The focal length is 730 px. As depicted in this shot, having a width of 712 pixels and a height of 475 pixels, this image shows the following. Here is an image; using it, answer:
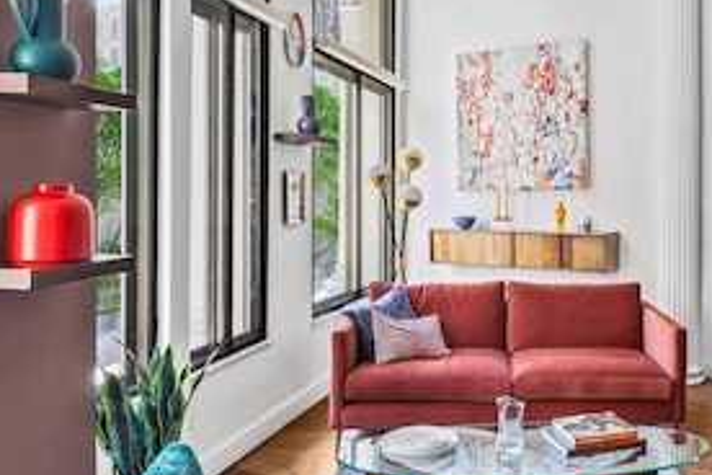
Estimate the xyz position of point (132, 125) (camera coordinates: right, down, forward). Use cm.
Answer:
(-87, -48, 332)

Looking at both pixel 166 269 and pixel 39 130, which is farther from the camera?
pixel 166 269

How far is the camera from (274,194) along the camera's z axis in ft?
13.9

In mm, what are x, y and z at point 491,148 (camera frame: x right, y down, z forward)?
(1103, -719, 5791)

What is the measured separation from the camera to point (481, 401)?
3577mm

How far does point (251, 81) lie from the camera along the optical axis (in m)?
4.11

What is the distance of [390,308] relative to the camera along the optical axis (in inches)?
159

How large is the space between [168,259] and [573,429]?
1.83 meters

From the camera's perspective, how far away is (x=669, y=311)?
4880mm

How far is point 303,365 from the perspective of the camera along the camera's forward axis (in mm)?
4601

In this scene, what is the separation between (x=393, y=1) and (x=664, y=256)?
3102 millimetres

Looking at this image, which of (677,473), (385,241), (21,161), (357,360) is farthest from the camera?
(385,241)

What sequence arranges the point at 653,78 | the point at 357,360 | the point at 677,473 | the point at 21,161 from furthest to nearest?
the point at 653,78 > the point at 357,360 > the point at 677,473 > the point at 21,161

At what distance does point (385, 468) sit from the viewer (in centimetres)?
238

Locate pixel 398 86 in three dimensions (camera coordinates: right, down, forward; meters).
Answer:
(0.38, -1.25, 6.08)

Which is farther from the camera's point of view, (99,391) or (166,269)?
(166,269)

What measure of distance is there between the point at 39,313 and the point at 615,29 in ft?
14.3

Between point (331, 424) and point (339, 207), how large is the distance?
2045 mm

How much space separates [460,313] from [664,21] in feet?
8.54

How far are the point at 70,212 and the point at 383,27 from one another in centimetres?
447

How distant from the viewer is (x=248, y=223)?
4134mm

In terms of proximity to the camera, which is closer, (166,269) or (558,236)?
(166,269)

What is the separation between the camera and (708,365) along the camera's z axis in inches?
191
